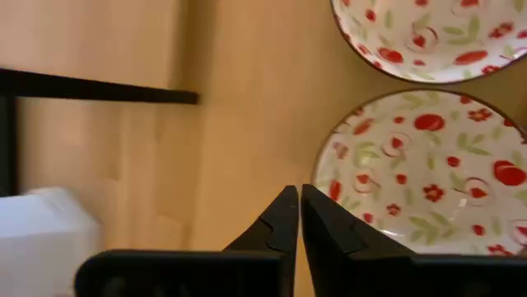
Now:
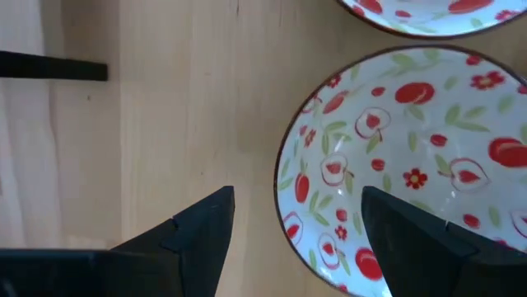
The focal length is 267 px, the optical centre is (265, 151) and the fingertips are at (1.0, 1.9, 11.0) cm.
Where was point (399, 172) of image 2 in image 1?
[420, 187]
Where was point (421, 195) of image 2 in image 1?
[438, 207]
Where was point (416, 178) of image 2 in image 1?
[434, 192]
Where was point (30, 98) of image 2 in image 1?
[145, 117]
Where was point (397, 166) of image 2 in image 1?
[418, 181]
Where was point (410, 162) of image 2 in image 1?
[429, 179]
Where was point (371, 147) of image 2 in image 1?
[395, 164]
